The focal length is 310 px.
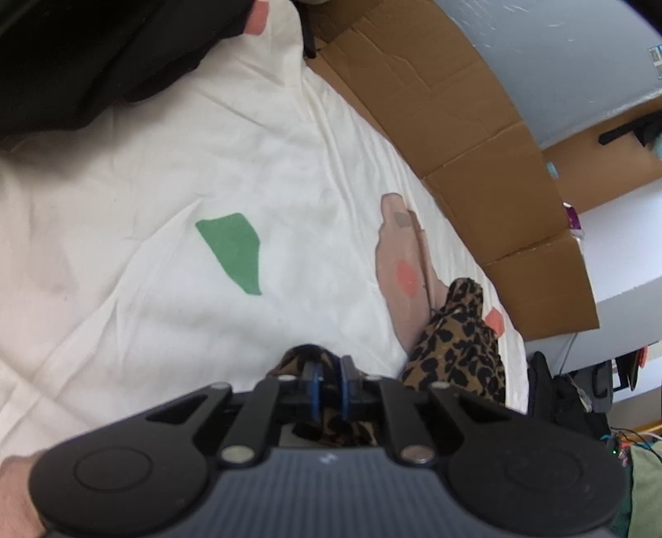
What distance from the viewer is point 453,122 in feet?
1.373

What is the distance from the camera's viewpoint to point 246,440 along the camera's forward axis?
2.55 inches

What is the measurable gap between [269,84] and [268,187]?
0.111 m

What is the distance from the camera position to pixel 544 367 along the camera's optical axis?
0.574 m

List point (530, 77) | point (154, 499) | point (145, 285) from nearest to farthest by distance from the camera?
point (154, 499) → point (145, 285) → point (530, 77)

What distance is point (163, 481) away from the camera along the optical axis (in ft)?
0.151

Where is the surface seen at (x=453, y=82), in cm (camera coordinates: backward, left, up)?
(-37.6, -20.2, 33.2)

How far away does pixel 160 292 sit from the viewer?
14.0cm

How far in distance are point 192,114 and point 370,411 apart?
0.201 meters

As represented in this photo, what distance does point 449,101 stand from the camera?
399mm

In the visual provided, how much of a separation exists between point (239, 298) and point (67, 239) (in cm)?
10.4

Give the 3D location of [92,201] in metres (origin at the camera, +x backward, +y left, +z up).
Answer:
(-0.119, 0.122, 0.046)

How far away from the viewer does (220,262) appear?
0.170 metres

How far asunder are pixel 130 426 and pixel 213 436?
0.93 inches

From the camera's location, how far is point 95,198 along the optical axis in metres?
0.120

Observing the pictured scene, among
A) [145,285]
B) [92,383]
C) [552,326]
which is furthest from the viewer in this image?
[552,326]

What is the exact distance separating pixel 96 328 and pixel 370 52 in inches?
20.75

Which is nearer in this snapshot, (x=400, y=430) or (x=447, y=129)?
(x=400, y=430)

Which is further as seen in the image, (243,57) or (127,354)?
(243,57)

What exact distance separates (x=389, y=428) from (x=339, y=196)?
0.228 m

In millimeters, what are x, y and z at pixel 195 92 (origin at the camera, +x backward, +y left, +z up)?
(-168, 93, 139)

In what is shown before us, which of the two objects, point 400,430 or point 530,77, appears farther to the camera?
point 530,77

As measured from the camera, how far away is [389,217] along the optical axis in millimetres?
319
